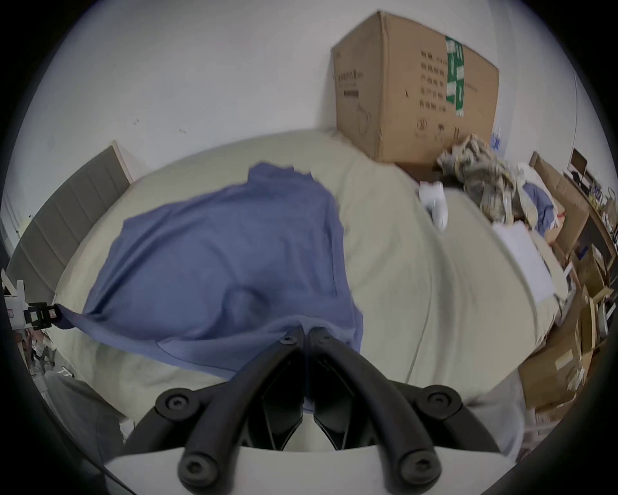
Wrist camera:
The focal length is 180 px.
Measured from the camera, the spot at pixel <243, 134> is 0.899 meters away.
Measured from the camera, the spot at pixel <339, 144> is 0.659 meters away.
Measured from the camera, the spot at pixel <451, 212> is 0.330 meters away.
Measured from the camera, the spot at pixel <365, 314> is 0.213 meters away.
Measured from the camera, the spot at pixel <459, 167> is 0.380 meters away.
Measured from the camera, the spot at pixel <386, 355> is 0.176 meters away.
